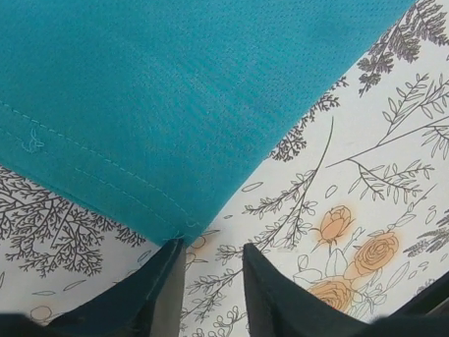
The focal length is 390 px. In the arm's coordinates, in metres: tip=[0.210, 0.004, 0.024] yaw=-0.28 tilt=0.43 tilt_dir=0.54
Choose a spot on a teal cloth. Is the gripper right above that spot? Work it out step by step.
Teal cloth: at (136, 88)
Going straight down, the gripper lands at: (201, 229)
Error right in the image ~ -0.020 m
Error up in the image ~ 0.060 m
Image right, in the arm's axes = (cos(yaw), sin(yaw)) = (cos(-0.28), sin(-0.28)) = (0.961, -0.276)
Image up, in the arm's axes = (-sin(yaw), cos(yaw)) = (0.276, 0.961)
Move = error right * image right + error up * image up = -0.020 * (0.961, -0.276) + 0.060 * (0.276, 0.961) = (-0.003, 0.063) m
New position = tip + move = (0.210, 0.004) + (-0.003, 0.063) = (0.207, 0.067) m
Length of the move = sqrt((-0.003)**2 + 0.063**2) = 0.063 m
Lined up (within 0.02 m)? 0.063 >= 0.02, so no
